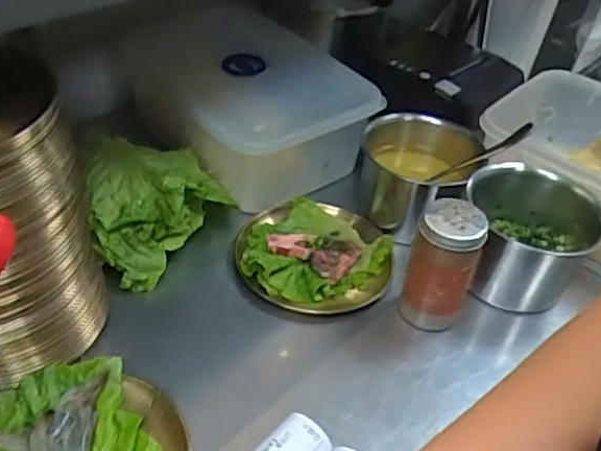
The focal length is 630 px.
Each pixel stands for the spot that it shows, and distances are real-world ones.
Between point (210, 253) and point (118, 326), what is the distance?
0.477 feet

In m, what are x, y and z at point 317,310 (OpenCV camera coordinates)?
(0.017, 0.084, 0.624)

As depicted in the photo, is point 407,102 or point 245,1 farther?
point 245,1

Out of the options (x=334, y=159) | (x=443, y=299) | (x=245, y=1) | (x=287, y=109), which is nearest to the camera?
(x=443, y=299)

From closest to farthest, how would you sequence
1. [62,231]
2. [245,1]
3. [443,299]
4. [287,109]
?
[62,231] → [443,299] → [287,109] → [245,1]

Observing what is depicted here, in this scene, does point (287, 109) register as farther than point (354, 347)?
Yes

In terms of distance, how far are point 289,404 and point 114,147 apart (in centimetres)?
35.9

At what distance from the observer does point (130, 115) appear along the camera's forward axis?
34.45 inches

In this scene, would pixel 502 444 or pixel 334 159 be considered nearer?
pixel 502 444

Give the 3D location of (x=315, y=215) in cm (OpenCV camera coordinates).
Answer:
(1.7, -1.1, 72.2)

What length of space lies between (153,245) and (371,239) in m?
0.240

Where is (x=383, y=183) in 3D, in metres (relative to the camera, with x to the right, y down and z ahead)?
(0.095, -0.048, 0.724)

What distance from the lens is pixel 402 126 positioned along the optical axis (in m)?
0.758

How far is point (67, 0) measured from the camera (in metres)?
0.460

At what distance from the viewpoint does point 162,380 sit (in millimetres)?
559

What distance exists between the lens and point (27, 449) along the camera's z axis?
46.2 cm

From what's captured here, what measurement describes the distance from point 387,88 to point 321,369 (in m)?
0.379

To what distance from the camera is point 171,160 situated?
2.406ft

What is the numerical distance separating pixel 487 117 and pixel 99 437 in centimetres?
53.3

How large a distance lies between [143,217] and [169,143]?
297mm

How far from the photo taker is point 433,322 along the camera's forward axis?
0.617 metres

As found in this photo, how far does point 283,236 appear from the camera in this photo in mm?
683

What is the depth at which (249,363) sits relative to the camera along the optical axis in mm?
575
